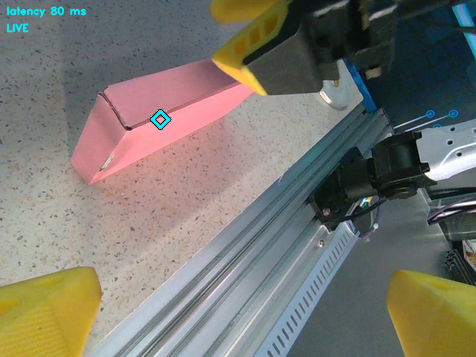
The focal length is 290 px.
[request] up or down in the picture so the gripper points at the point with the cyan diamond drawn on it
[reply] up
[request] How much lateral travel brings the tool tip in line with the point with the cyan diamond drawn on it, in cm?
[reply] 5.6 centimeters left
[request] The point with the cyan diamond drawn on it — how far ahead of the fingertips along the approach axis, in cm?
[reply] 12.2 centimeters
